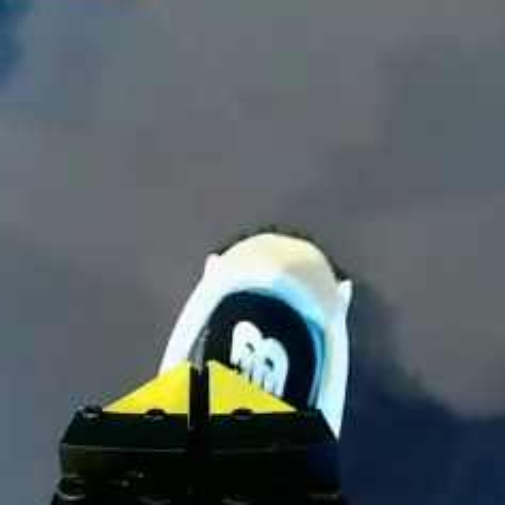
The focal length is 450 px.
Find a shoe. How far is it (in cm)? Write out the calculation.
Position in the image: (267, 305)
Endpoints: (194, 292), (349, 348)
Size in the image = sqrt((349 - 194)**2 + (348 - 292)**2) = 165 px
True size ~ 7.6 cm
Depth = focal length * true size / size in the image = 450 * 7.6 / 165 = 20.7 cm
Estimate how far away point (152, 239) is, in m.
0.308
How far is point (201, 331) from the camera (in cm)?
20.6
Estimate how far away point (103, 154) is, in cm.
33.1
